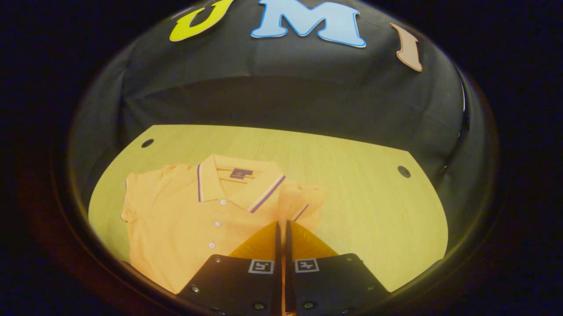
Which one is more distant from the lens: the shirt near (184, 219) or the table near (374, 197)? the table
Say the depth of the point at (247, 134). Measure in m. 0.390 meters
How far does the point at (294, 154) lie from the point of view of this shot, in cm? 33.2 centimeters
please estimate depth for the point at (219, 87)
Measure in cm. 34.4 centimeters
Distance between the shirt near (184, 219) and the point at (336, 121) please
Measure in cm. 48.0 centimeters
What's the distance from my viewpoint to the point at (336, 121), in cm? 40.8 centimeters
